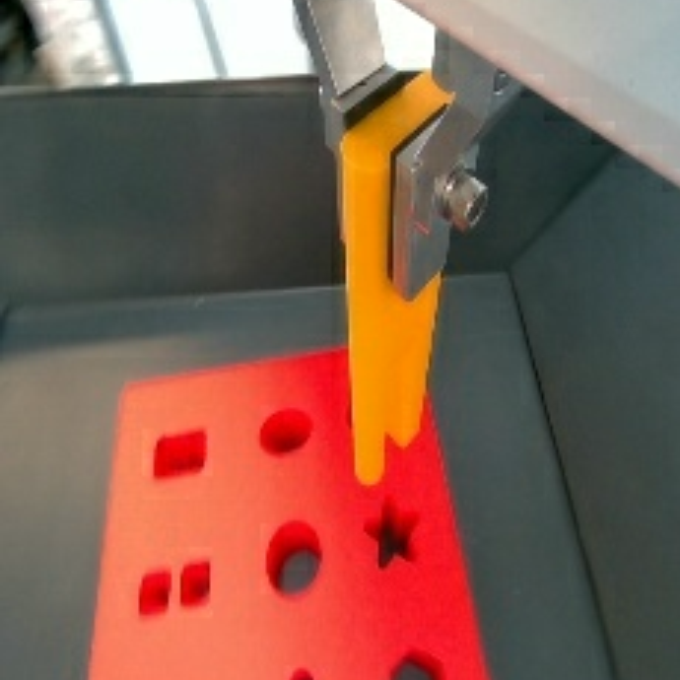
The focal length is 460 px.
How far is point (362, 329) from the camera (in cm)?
16.5
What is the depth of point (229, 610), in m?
0.281
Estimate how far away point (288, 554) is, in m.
0.322
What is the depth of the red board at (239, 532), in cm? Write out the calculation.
Physical size ≈ 22.8 cm
Opposite edges: (107, 532), (453, 532)
Size in pixels = 453 - 107 = 346 px
Depth = focal length × physical size / size in pixels = 460 × 22.8 / 346 = 30.3 cm
